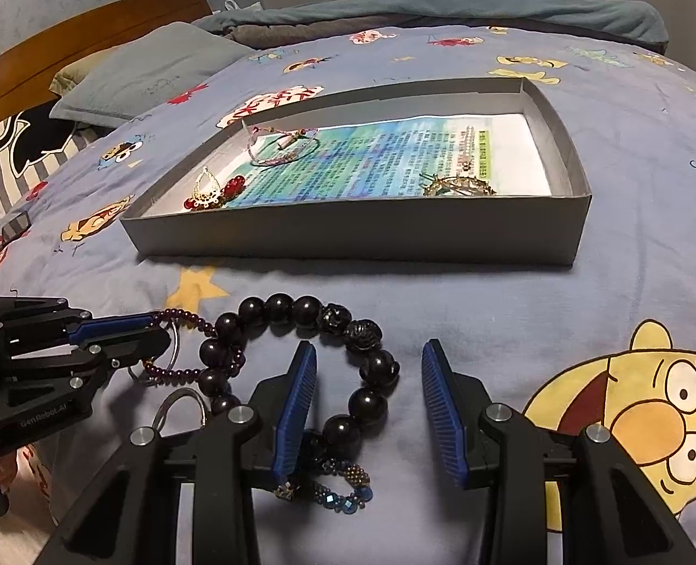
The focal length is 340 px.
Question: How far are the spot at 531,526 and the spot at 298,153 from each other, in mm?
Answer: 294 millimeters or so.

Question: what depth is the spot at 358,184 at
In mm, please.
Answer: The spot at 358,184 sits about 212 millimeters away.

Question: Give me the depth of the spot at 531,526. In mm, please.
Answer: Estimated at 41 millimeters.

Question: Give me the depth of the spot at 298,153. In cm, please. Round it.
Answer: Somewhere near 28 centimeters.

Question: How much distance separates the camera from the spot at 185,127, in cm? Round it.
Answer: Looks like 47 centimeters.

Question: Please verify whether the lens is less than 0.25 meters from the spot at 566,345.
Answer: yes

